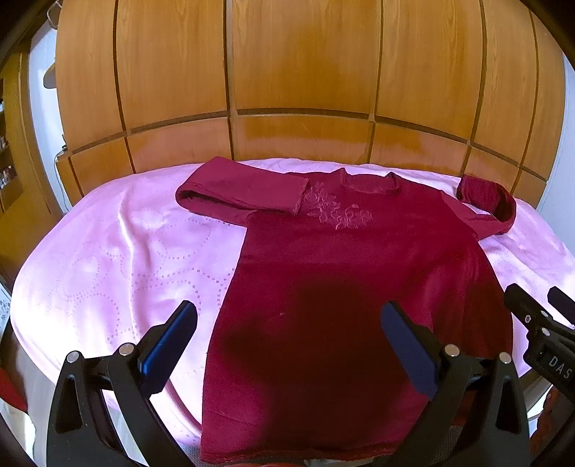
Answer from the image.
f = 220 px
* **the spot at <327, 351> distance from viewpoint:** 17.5 cm
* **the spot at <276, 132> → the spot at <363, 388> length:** 56.1 cm
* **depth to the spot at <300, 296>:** 22.3 cm
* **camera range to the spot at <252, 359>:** 16.7 cm
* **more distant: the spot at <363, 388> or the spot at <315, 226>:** the spot at <315, 226>
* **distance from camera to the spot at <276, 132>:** 53.8 cm
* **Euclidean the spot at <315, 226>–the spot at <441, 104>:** 52.9 cm
